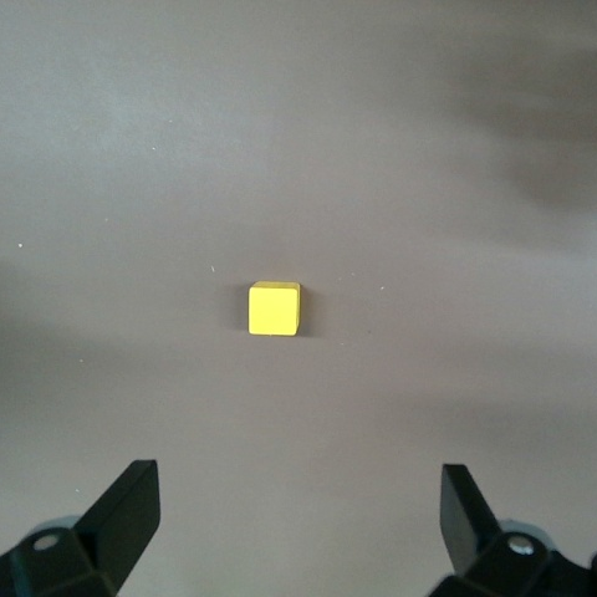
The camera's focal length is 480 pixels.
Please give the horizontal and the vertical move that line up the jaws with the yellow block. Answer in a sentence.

You'd go 5.0 cm to the left and 1.9 cm up.

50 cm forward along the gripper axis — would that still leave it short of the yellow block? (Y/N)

N

